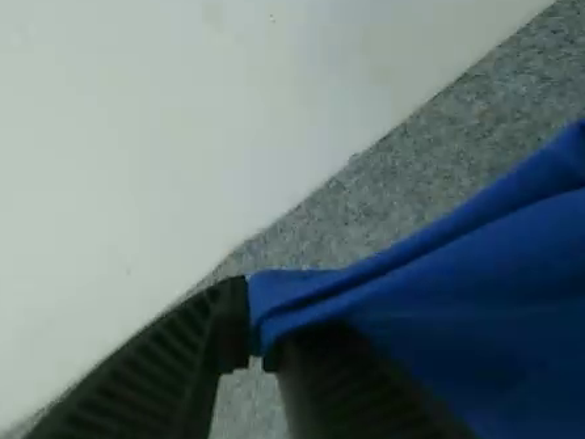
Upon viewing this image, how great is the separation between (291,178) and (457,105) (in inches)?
5.03

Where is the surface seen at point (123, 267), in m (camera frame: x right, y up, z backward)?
(-0.124, -0.035, -0.435)

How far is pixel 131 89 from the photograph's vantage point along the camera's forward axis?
34.8 cm

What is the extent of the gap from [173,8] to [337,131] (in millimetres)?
151

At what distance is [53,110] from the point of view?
34.0 cm

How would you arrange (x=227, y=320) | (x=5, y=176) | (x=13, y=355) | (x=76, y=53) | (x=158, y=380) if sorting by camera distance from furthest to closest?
(x=13, y=355)
(x=5, y=176)
(x=76, y=53)
(x=227, y=320)
(x=158, y=380)

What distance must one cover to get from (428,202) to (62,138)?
9.11 inches

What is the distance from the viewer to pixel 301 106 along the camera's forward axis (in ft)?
1.306

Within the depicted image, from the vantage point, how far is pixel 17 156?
1.154 feet

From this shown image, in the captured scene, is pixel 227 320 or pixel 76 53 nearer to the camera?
pixel 227 320

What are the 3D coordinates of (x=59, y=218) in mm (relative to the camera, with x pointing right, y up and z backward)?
(-154, 1, -391)

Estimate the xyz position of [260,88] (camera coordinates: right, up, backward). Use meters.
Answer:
(-0.021, 0.085, -0.378)

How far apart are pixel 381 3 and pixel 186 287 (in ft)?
0.855

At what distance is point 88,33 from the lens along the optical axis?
0.317 m

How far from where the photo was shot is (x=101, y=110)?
350 millimetres

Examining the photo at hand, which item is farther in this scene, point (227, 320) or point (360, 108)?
point (360, 108)

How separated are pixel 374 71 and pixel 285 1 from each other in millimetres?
86

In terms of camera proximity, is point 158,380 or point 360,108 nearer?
point 158,380

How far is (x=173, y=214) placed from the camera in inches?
16.61

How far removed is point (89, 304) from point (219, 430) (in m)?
0.139

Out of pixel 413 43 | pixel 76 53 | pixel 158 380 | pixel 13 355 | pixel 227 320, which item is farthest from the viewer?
pixel 13 355

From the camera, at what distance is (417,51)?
1.316 feet

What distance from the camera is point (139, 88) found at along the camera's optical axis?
0.349 m
